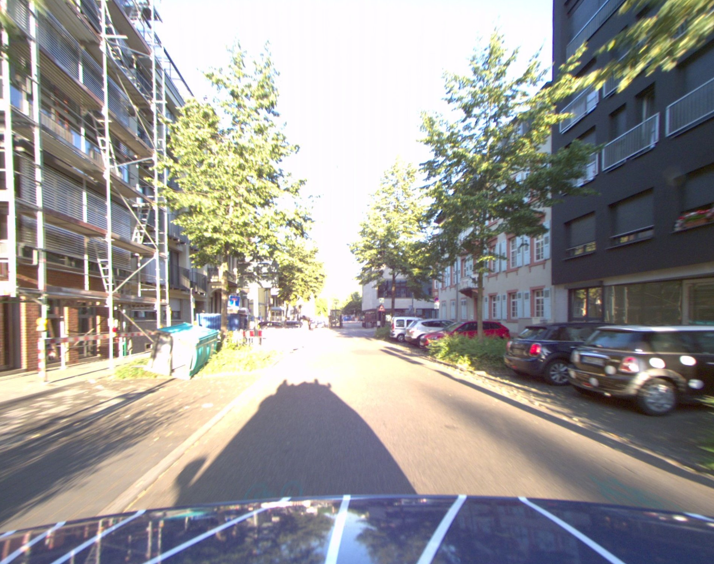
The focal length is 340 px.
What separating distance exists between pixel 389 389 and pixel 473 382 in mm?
2579

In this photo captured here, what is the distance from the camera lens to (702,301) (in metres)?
11.6

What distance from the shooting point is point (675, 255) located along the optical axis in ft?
36.9

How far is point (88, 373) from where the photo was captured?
10332 mm

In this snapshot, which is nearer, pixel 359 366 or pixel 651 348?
pixel 651 348

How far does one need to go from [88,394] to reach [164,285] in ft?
33.8

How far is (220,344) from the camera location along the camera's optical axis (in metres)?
11.4

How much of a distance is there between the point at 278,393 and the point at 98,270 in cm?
881

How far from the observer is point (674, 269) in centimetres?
1119

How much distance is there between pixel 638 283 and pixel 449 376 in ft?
27.0

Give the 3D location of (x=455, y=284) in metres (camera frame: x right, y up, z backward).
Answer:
(8.62, -0.33, -30.66)

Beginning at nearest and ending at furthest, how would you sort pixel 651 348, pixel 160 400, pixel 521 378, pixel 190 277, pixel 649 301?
1. pixel 651 348
2. pixel 160 400
3. pixel 521 378
4. pixel 649 301
5. pixel 190 277

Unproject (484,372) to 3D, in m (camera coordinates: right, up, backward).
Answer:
(3.79, -2.74, -10.07)

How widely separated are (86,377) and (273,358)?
581 centimetres

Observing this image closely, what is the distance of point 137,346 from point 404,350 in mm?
13141

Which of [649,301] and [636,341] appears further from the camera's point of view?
[649,301]

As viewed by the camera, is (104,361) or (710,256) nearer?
(710,256)

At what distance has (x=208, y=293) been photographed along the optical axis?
2525 centimetres

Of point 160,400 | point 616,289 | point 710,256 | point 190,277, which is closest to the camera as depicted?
point 160,400

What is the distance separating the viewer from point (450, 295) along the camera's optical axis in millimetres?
31706

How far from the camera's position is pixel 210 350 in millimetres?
10106

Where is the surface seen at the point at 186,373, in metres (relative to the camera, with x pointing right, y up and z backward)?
(-4.52, -2.43, -8.62)

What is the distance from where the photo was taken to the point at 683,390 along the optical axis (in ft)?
17.0
